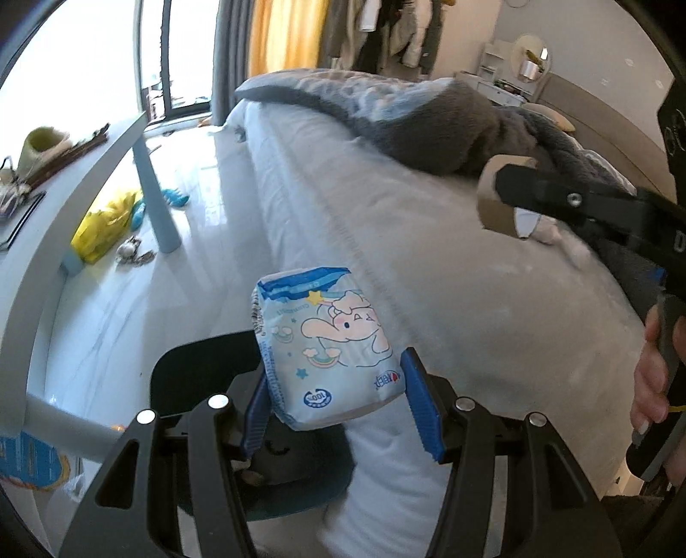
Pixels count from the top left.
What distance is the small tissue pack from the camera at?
9.7 centimetres

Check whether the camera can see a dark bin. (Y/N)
Y

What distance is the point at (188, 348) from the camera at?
28.0 centimetres

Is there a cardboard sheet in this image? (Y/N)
N

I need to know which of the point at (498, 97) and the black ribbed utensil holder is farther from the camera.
No black ribbed utensil holder visible

